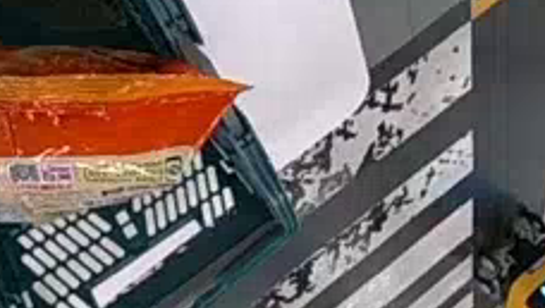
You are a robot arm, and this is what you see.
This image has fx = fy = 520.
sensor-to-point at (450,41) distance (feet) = 6.3
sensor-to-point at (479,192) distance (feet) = 10.1
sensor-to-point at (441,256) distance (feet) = 11.3
